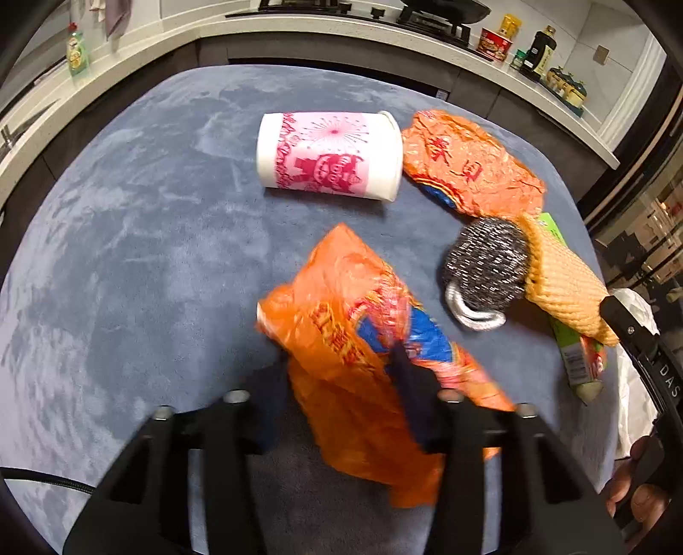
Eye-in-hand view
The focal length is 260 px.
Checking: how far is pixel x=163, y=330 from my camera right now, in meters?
Around 0.118m
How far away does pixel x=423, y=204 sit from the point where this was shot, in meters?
Around 0.191m
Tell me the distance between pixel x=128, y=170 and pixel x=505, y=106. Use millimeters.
Around 783mm
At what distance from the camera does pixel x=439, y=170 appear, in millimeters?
Around 184mm
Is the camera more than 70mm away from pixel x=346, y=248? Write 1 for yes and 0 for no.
1
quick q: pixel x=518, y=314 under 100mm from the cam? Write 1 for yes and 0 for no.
0
